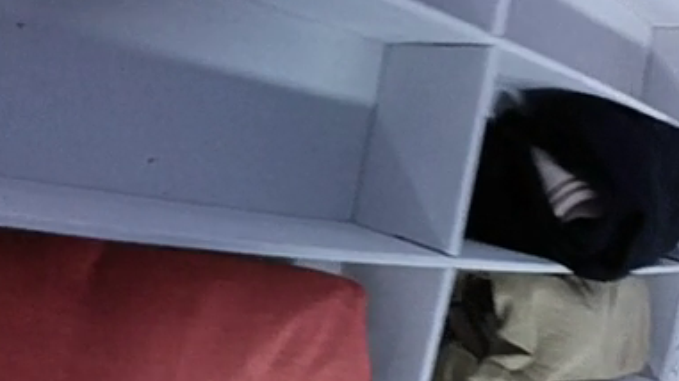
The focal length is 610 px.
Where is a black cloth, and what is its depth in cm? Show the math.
Pixel: (649, 170)
Edge pixels: (564, 265), (621, 105)
Span in pixels = √((621 - 564)² + (265 - 105)²) = 170 px
Actual span ≈ 5.6 cm
Distance = focal length × actual span / span in pixels = 610 × 5.6 / 170 = 20.1 cm
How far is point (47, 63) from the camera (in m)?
0.121
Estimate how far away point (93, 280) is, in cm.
10.3
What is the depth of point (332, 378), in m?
0.136
